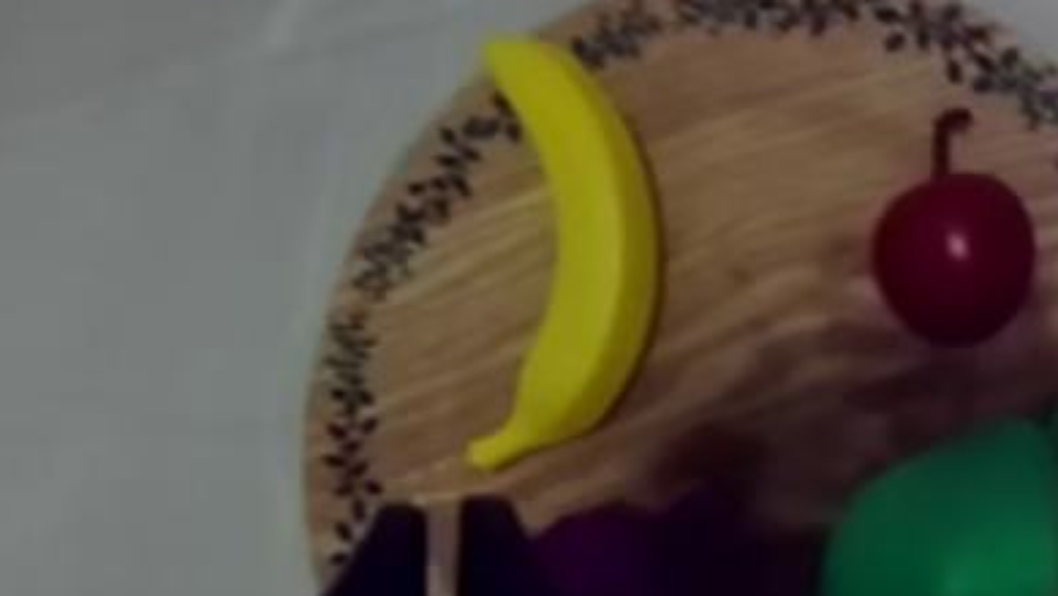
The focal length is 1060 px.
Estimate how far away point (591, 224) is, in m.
0.326
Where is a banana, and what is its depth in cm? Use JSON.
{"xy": [607, 251], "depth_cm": 32.4}
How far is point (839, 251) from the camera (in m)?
0.318
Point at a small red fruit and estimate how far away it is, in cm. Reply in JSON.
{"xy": [956, 232], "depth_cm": 26.1}
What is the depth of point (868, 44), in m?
0.318
